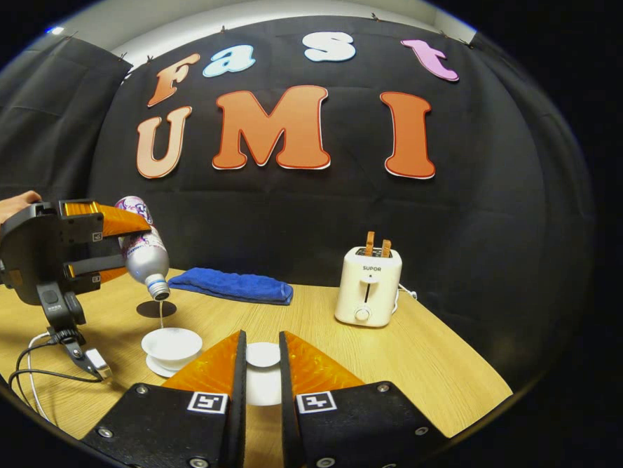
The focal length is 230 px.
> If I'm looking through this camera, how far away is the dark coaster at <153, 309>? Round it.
Depth: 39 cm.
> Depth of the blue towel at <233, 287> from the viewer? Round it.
I'd estimate 55 cm.
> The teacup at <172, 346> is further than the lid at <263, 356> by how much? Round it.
That's about 9 cm.
